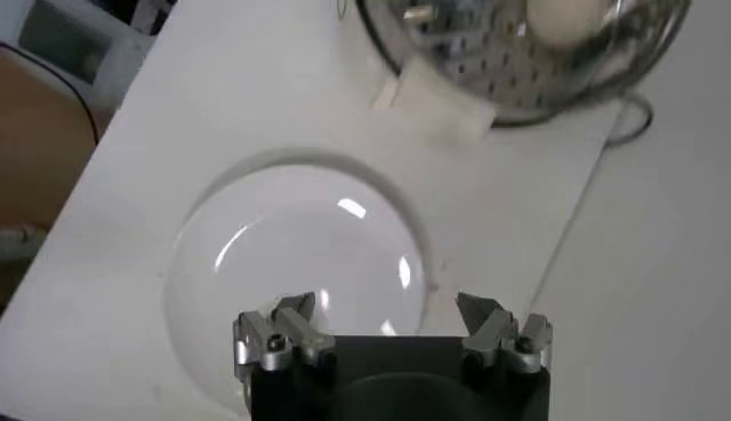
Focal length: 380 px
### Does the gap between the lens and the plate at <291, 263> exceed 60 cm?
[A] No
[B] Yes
A

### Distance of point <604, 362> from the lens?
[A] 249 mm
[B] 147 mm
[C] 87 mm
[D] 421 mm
D

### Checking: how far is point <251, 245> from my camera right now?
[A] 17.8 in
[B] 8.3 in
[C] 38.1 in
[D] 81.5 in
A

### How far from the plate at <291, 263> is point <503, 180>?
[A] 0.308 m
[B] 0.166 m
A

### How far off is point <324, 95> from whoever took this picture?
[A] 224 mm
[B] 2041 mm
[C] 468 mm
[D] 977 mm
C

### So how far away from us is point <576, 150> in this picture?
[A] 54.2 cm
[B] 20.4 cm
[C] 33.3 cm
A

